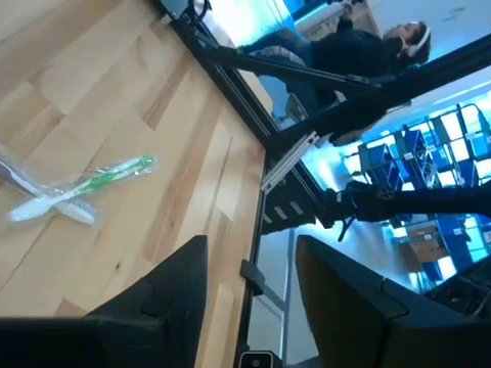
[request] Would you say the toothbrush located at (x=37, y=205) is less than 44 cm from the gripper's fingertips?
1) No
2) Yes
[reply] 2
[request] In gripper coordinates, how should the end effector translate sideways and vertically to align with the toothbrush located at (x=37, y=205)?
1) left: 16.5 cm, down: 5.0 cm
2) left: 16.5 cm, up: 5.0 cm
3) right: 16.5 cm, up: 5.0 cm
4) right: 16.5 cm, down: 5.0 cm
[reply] 1
